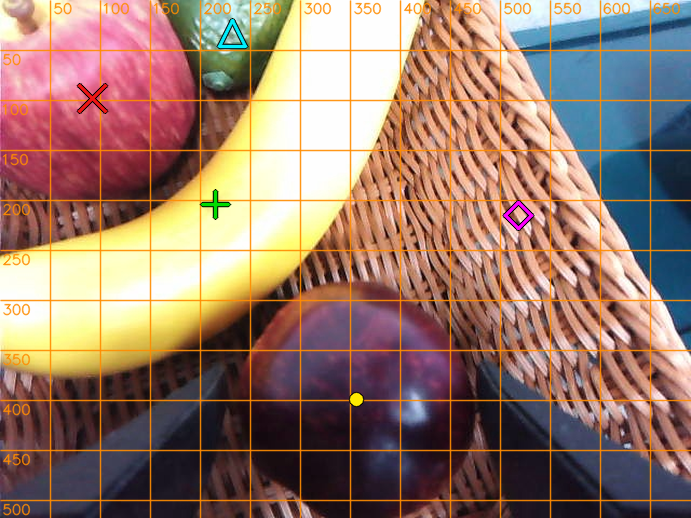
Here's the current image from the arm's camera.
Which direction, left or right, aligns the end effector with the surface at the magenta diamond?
right
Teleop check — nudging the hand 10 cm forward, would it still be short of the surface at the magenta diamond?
no
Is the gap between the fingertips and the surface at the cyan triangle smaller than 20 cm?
yes
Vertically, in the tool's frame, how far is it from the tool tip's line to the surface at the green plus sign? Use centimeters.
up 3.8 cm
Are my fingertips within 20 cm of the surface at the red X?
yes
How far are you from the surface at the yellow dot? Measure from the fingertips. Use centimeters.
about 1.9 cm
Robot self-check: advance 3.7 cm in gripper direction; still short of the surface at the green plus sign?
no
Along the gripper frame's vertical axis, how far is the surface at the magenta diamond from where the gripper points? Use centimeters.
up 3.0 cm
